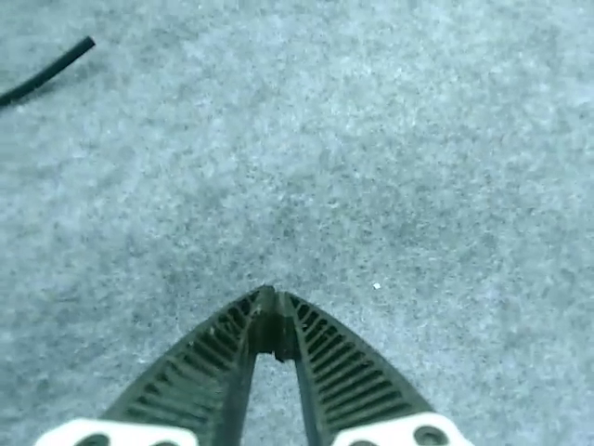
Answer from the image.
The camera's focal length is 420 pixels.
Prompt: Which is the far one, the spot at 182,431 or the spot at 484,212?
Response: the spot at 484,212

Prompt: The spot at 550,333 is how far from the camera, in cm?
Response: 15.3 cm

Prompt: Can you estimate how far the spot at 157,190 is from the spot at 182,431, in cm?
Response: 10.0 cm

